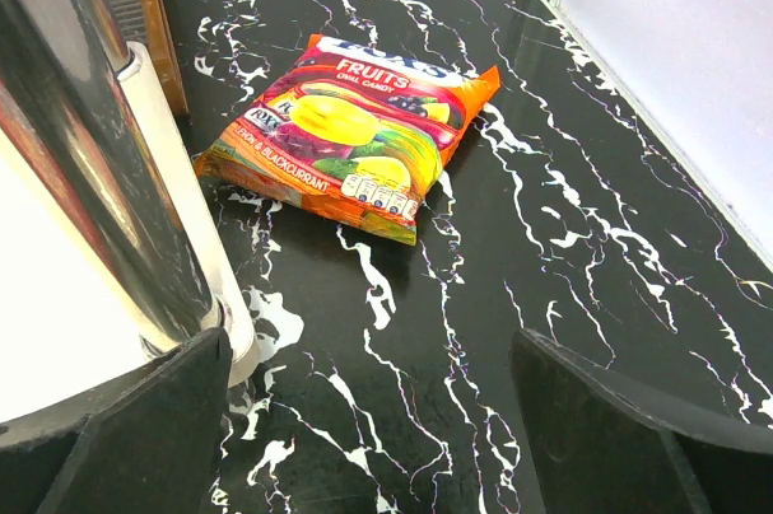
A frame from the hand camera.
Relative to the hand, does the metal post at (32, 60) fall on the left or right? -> left
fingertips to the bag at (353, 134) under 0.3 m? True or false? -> true
